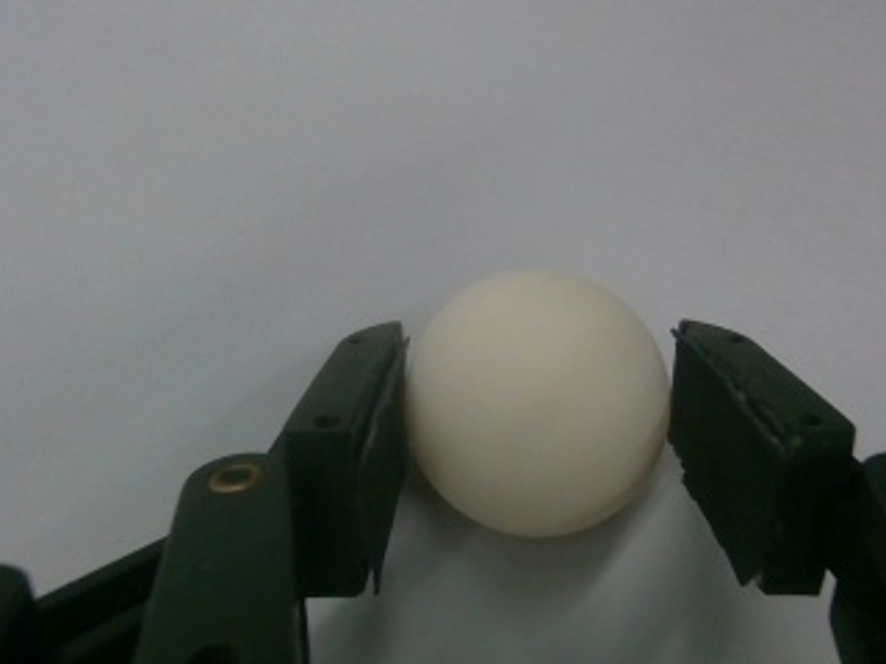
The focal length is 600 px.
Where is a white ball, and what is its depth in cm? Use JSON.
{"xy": [535, 402], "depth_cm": 7.4}
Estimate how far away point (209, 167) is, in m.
0.14
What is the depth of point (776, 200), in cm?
14.5
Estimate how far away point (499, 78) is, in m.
0.16
